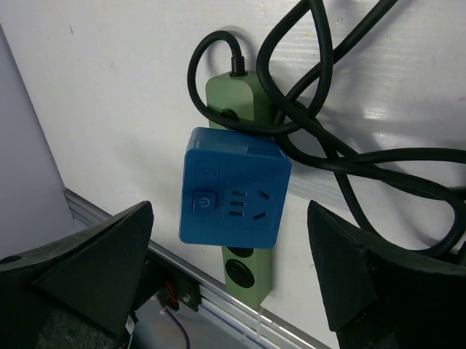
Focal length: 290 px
Moving forward 4 cm, would the gripper's fingertips stop short of the plug at (233,185)? Yes or no?
Answer: No.
Looking at the plug at (233,185), would the strip at (246,274) have to come closer to the camera or go farther from it to end up there?
Answer: closer
To open up space between the gripper and the strip at (246,274), which way should the gripper move sideways?
Answer: left
Toward the plug at (233,185) in the image: is the strip at (246,274) moved up or down?
Answer: up
